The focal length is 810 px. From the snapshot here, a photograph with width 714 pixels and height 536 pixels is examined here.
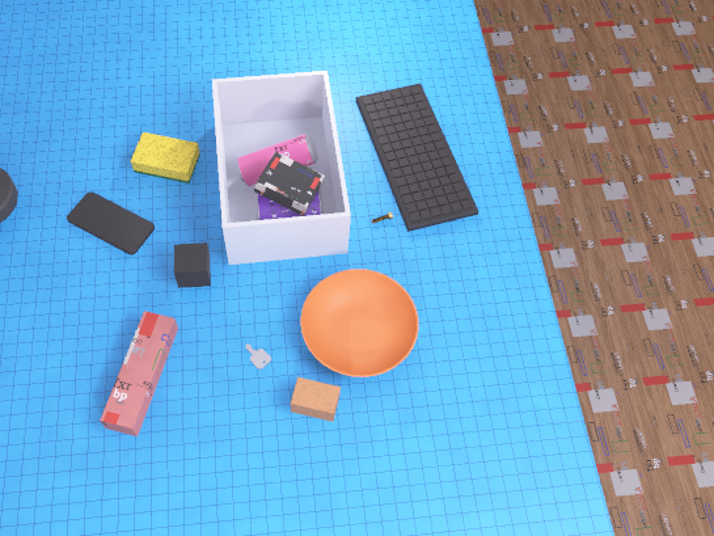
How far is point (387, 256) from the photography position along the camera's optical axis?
1.368 metres

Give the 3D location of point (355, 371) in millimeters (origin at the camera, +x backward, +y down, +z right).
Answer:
(-1242, 158, -2)

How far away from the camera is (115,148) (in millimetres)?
1444

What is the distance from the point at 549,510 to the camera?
3.879ft

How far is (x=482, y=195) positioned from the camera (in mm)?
1437

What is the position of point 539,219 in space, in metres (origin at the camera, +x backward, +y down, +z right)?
(-2.401, -0.144, 0.539)

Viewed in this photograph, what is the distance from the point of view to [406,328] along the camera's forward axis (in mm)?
1283

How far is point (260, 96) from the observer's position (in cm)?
142.3

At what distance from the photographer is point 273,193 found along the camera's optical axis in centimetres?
128.6

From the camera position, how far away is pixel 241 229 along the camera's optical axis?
1.252m

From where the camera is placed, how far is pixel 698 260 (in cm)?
236.4

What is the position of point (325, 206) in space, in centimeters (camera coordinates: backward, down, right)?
(-140.5, -10.8, -5.5)

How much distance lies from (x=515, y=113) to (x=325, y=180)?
52.42 inches

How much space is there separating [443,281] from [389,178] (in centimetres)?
21.3

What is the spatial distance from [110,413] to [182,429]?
0.355ft
